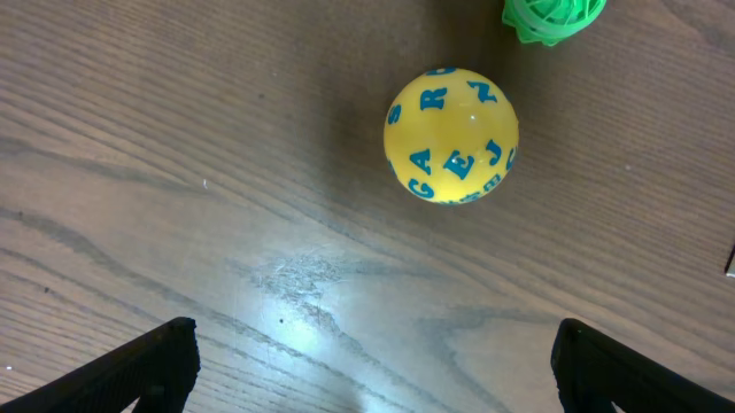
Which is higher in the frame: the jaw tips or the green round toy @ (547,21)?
The green round toy @ (547,21).
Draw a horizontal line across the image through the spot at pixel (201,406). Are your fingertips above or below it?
Above.
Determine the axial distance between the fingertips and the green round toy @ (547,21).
14.6 centimeters.
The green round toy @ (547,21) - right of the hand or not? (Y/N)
Y.
